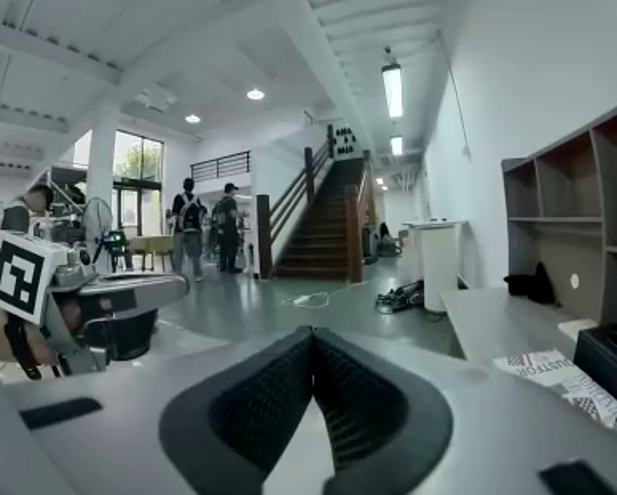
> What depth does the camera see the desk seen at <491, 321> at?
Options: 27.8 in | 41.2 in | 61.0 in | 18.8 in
27.8 in
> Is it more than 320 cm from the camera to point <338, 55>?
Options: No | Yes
No
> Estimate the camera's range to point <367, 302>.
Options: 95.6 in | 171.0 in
95.6 in
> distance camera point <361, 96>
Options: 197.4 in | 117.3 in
117.3 in
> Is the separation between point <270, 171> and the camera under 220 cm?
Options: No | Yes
No
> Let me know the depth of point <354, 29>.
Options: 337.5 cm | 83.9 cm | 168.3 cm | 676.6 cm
168.3 cm
